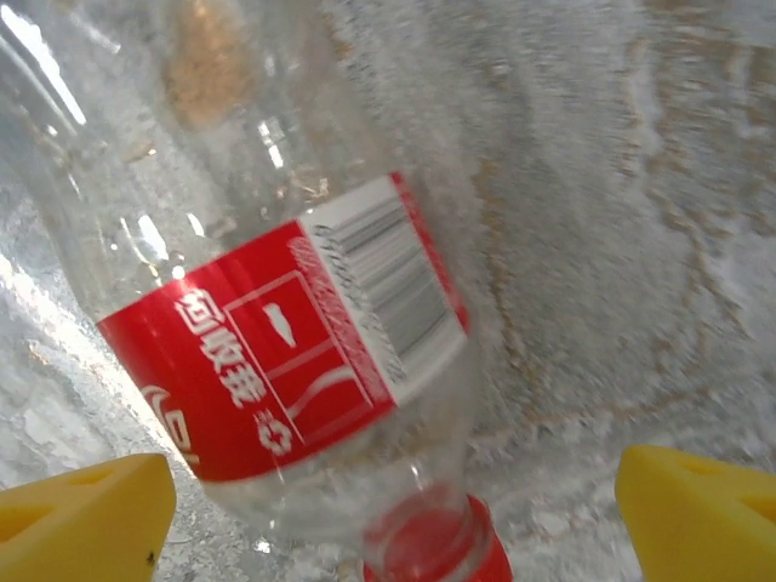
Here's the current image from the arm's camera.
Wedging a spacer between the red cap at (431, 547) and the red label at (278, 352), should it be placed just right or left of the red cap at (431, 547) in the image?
left

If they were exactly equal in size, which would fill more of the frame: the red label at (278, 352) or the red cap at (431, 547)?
the red label

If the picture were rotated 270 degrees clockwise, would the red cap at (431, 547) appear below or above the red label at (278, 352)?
above

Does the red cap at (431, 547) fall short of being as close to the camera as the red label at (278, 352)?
yes

